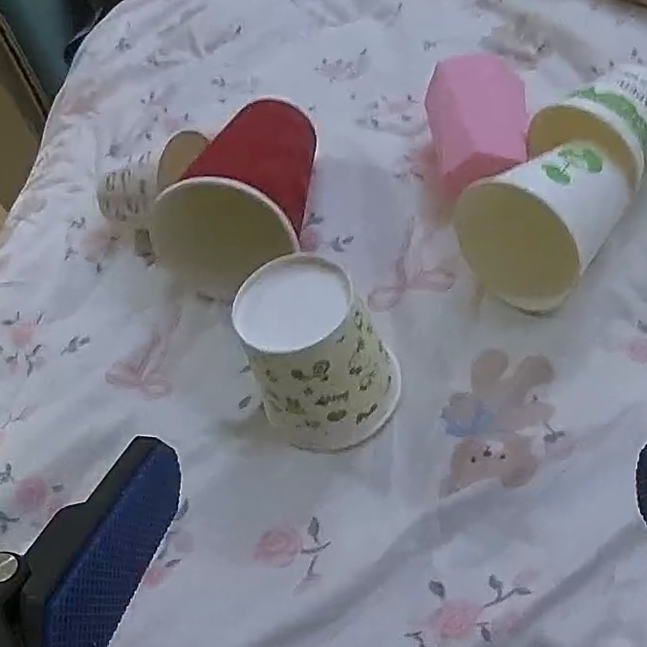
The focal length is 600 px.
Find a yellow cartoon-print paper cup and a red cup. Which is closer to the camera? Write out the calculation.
Yellow cartoon-print paper cup: pixel (325, 373), depth ≈ 23.9 cm
Red cup: pixel (234, 211), depth ≈ 29.9 cm
Depths: 23.9 < 29.9
Closer to the camera: yellow cartoon-print paper cup
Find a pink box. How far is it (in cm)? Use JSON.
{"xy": [477, 110], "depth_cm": 33.8}
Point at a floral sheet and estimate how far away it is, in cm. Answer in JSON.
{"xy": [433, 644], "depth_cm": 19.3}
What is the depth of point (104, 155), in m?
0.487
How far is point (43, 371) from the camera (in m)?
0.327
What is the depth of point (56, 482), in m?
0.270
